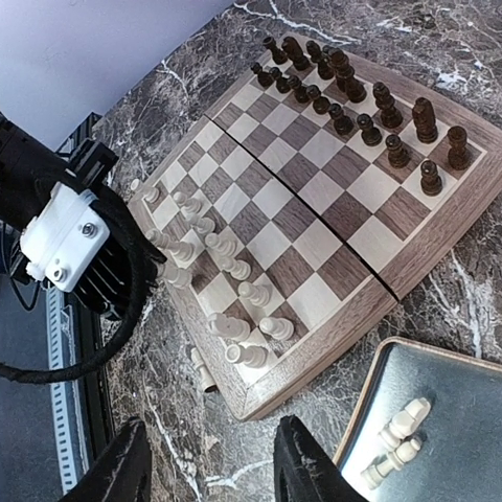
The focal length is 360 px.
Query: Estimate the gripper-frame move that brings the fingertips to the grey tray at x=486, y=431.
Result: 17.3 centimetres to the right, 8.3 centimetres down, 3.4 centimetres forward
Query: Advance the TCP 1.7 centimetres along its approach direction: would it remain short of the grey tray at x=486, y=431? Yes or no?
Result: yes
